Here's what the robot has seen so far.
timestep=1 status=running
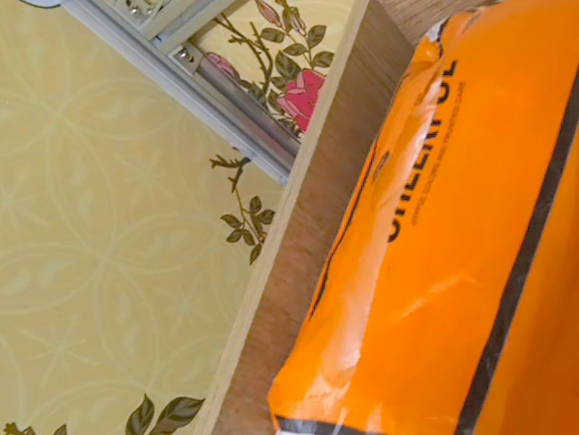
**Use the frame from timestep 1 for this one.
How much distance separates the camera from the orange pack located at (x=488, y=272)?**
Close to 0.139 m.

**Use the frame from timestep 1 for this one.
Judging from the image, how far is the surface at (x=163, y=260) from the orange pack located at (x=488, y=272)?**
0.562 m or so.

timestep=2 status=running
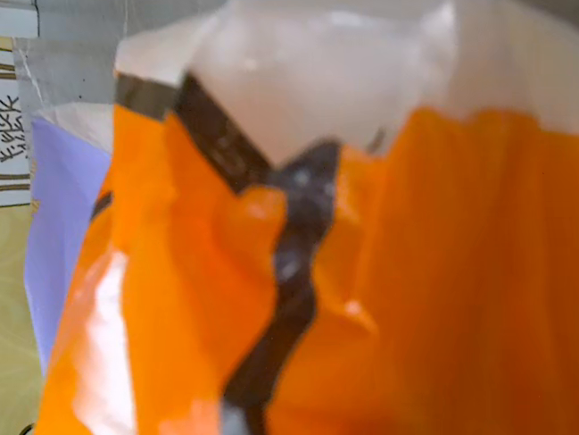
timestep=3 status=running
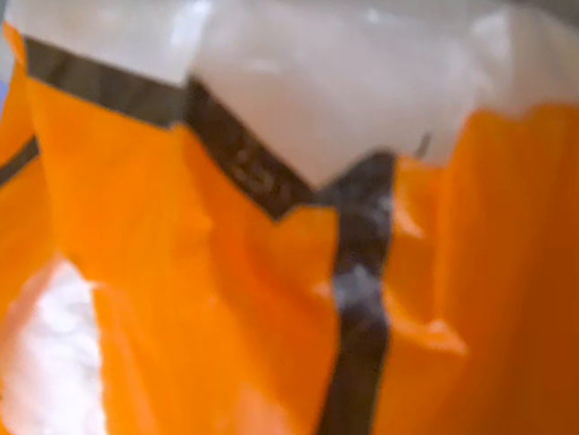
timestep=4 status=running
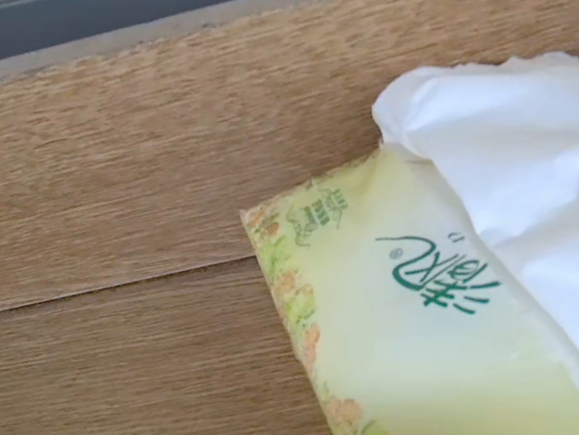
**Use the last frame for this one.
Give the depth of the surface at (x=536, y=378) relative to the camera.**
That's 0.096 m.

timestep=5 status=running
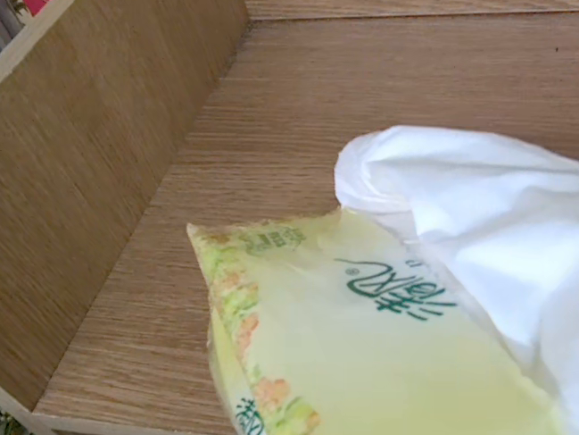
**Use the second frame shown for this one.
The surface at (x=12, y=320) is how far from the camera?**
0.620 m from the camera.

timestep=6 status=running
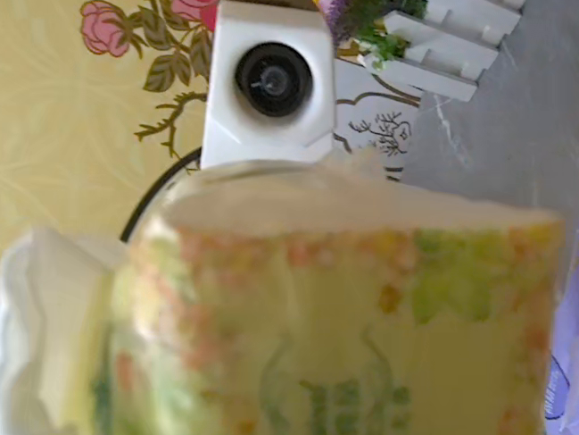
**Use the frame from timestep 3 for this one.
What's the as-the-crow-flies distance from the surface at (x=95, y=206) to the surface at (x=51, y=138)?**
Somewhere around 0.012 m.

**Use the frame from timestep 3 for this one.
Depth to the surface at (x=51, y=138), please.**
The camera is 0.081 m from the surface at (x=51, y=138).

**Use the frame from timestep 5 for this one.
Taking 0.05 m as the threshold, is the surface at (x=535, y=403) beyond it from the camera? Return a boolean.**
true

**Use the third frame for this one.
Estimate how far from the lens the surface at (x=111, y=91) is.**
Maybe 0.074 m.

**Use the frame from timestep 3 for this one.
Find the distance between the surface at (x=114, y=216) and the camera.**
0.072 m or so.

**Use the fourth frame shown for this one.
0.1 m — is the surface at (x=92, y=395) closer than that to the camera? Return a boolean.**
false

